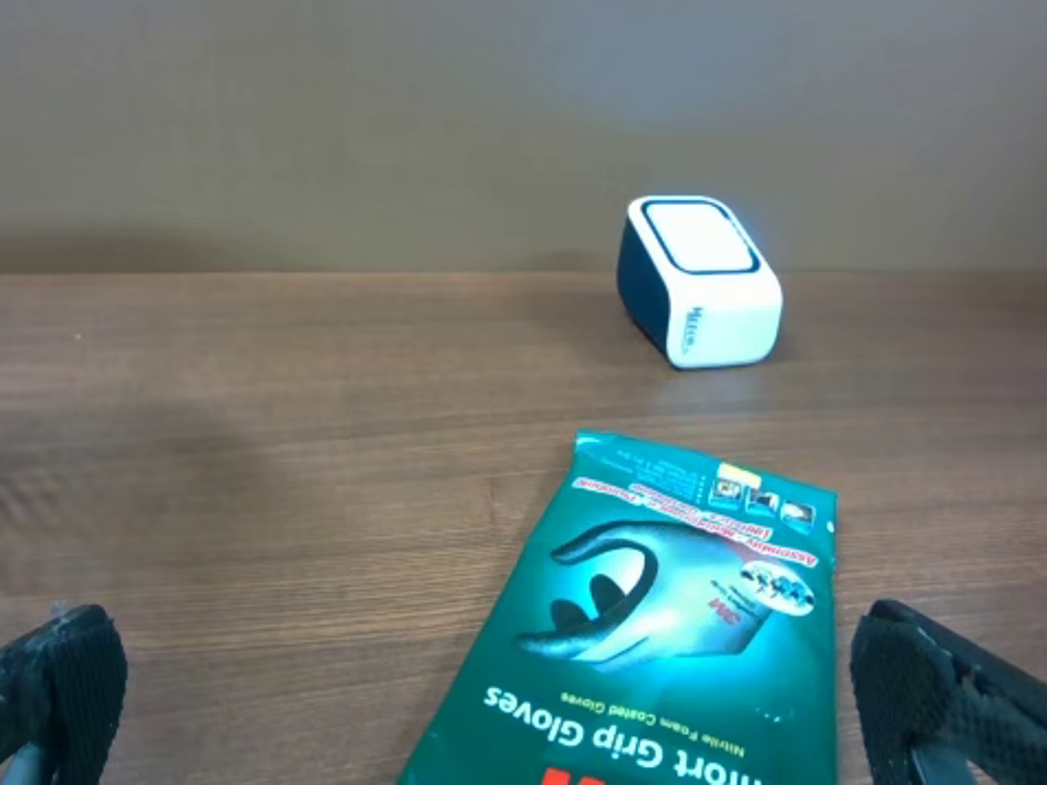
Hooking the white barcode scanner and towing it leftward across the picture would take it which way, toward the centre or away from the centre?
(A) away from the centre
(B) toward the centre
(B)
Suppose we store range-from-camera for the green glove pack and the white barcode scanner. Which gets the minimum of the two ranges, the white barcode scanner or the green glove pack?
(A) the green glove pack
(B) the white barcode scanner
(A)
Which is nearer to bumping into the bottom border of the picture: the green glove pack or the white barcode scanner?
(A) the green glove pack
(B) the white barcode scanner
(A)
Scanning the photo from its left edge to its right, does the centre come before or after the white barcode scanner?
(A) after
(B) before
(B)
